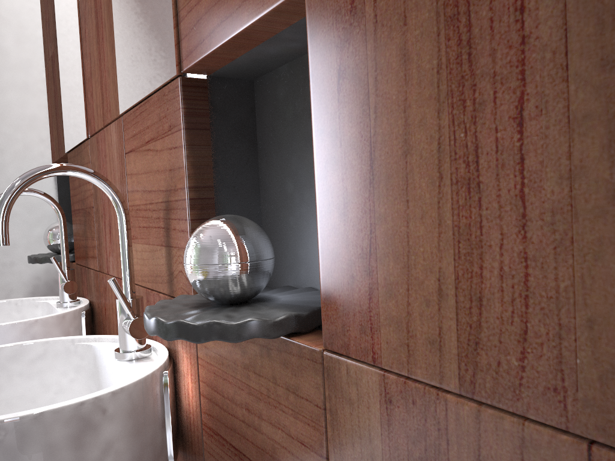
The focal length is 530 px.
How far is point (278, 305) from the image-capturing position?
58 centimetres

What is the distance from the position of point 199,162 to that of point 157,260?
22 centimetres

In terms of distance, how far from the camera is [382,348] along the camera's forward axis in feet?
1.34

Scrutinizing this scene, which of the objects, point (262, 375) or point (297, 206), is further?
point (297, 206)

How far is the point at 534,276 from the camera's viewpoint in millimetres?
294

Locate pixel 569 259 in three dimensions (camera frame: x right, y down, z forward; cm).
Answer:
(14, 1, 28)

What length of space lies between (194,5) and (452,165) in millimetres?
477

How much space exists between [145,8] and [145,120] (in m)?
0.17

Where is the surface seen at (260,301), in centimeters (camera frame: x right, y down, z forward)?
(-5, 8, 61)

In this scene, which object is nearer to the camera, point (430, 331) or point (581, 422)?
point (581, 422)

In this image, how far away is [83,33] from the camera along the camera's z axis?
1.23 metres

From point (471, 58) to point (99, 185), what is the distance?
655mm

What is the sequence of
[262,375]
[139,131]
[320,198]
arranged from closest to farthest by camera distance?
[320,198] < [262,375] < [139,131]

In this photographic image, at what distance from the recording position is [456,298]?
1.12 feet

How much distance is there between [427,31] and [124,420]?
58cm

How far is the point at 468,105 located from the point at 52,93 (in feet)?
5.47

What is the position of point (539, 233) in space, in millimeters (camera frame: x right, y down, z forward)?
(126, 2, 290)

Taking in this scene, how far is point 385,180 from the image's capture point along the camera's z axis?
392 mm

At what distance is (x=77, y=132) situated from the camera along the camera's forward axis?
1355 mm

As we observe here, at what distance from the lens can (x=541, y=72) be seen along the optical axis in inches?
11.1

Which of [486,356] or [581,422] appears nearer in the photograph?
[581,422]

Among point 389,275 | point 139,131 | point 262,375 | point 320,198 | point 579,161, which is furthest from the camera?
point 139,131

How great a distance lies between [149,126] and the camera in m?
0.86
